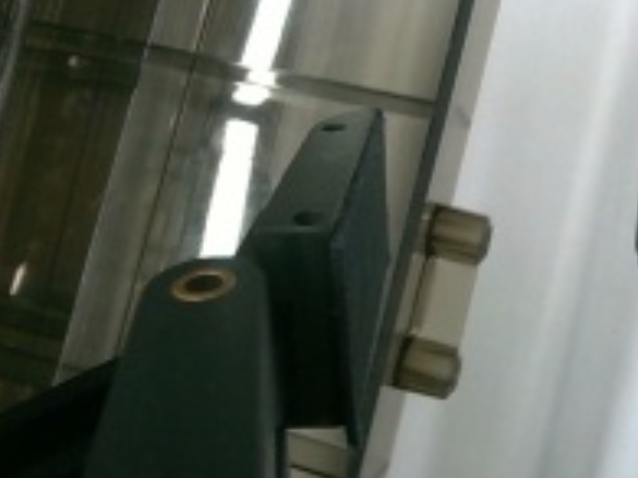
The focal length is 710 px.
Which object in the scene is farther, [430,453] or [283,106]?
[283,106]

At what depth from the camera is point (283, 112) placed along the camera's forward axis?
0.239 metres

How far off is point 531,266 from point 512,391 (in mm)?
37

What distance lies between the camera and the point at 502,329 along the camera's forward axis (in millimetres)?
207

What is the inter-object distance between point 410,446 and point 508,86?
0.371ft

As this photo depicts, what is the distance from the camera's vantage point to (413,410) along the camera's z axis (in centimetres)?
21.6

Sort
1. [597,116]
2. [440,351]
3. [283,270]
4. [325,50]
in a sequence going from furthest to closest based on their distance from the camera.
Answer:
[325,50]
[597,116]
[440,351]
[283,270]

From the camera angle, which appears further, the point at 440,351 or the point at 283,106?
the point at 283,106

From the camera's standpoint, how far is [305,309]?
3.00 inches

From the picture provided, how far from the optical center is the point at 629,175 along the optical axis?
195 mm

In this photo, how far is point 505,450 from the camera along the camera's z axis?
8.05 inches

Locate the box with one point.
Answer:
[103, 76]

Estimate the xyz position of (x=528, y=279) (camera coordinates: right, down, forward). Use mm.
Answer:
(62, 12, 205)

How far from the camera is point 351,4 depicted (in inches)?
9.16

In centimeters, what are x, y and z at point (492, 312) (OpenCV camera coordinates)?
(5.2, 2.2, 20.8)

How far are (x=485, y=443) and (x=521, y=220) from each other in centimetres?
6.6

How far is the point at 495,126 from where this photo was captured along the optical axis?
8.32 inches

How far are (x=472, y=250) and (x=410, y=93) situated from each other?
10.6 centimetres
